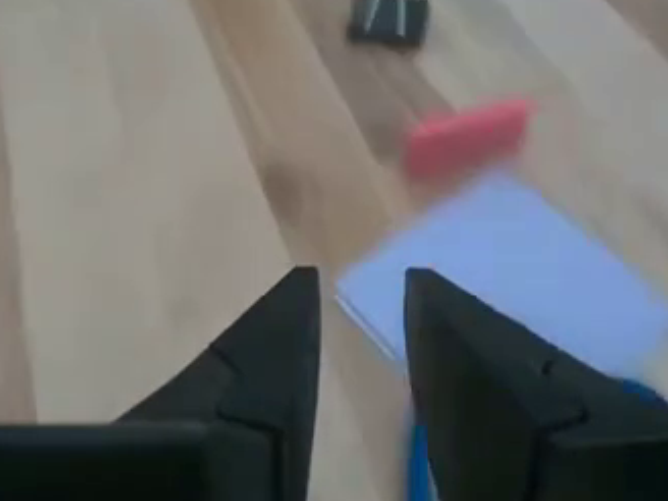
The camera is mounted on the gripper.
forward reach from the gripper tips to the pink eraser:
5 in
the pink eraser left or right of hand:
Right
